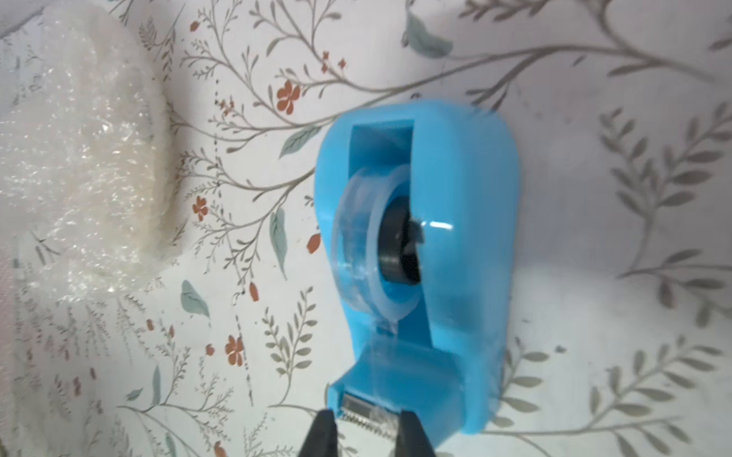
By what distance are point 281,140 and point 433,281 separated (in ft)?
0.384

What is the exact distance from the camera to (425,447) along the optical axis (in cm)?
8.1

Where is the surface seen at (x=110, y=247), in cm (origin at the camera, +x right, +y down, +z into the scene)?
(-14.3, 1.0, 21.3)

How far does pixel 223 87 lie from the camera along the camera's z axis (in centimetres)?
21.4

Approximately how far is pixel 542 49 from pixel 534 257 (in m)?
0.063

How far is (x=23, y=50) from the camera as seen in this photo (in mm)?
407

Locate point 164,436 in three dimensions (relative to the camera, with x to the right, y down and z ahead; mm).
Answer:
(-137, 132, 262)

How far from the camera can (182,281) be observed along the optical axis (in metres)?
0.244

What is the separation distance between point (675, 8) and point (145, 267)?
0.842 ft

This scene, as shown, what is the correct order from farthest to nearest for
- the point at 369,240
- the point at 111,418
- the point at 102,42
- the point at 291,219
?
the point at 111,418 > the point at 102,42 > the point at 291,219 > the point at 369,240

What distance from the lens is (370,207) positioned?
101 mm

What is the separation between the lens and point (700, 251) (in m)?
0.102

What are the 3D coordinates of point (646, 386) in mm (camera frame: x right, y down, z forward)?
(81, 42, 110)

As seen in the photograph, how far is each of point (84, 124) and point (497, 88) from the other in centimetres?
22.1

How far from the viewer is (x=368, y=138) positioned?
0.115 metres

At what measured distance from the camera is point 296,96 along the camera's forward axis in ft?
0.599

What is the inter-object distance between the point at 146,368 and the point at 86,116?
164 millimetres

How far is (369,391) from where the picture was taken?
118mm

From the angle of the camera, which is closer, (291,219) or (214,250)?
(291,219)

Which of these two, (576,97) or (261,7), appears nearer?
(576,97)

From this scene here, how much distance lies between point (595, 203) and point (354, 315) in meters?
0.084

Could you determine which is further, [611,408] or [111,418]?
[111,418]

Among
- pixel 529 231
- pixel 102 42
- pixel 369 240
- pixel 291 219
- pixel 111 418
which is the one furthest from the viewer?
pixel 111 418
